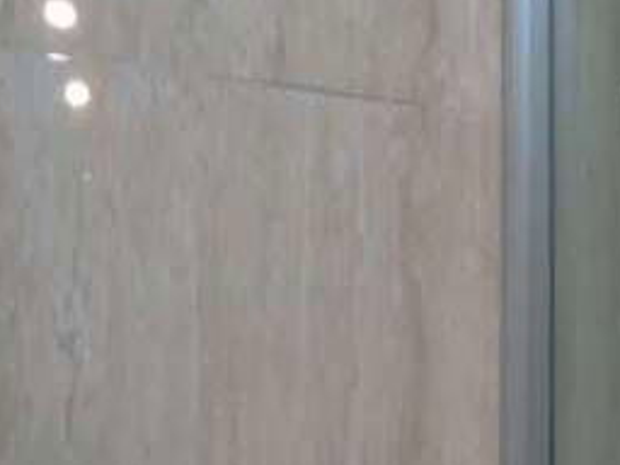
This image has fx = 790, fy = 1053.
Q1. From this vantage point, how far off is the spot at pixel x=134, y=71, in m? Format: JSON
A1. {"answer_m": 0.630}

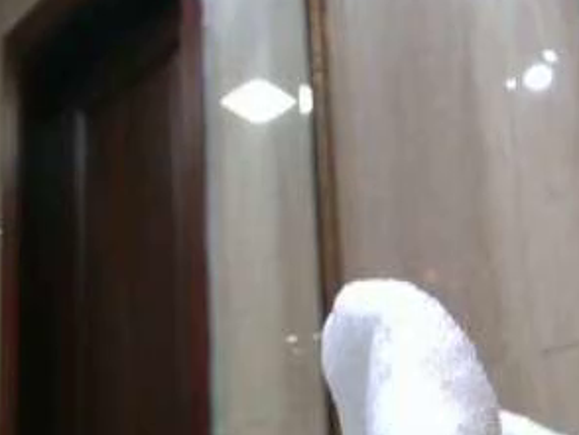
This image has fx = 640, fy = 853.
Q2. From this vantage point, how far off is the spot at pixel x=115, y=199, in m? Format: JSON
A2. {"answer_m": 1.668}

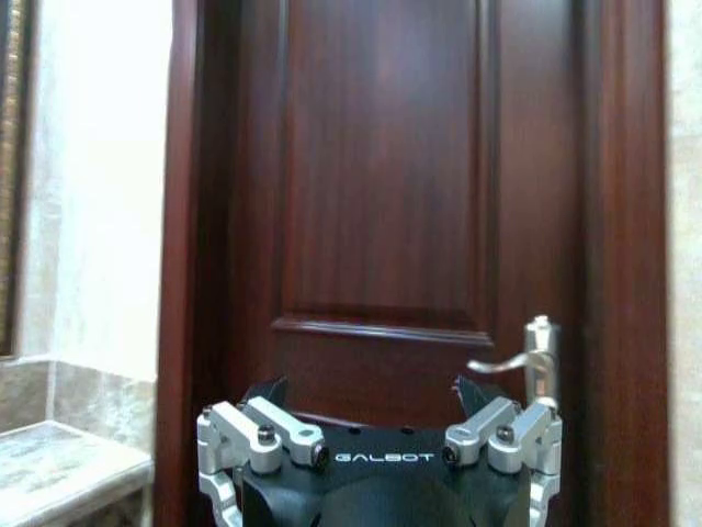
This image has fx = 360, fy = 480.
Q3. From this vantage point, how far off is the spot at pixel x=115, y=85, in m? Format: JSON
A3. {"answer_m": 0.882}

